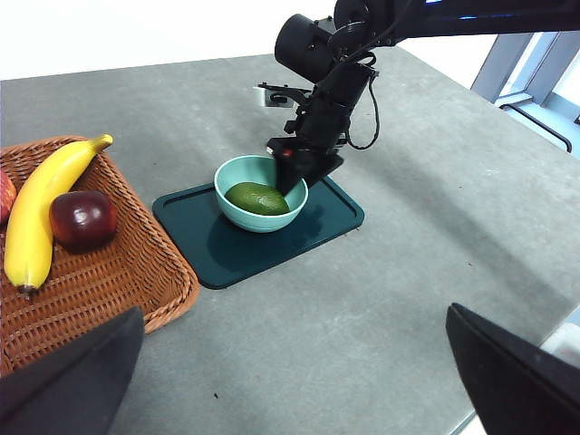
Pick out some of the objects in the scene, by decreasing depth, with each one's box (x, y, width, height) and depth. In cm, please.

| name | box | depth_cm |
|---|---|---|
| mint green bowl | [214, 155, 94, 78] | 55.3 |
| green avocado | [225, 182, 65, 34] | 51.5 |
| dark green tray | [152, 177, 212, 112] | 50.1 |
| brown wicker basket | [0, 136, 199, 240] | 43.9 |
| red fruit | [0, 169, 16, 56] | 43.4 |
| dark red apple | [50, 190, 67, 63] | 42.0 |
| yellow banana | [4, 134, 108, 161] | 39.9 |

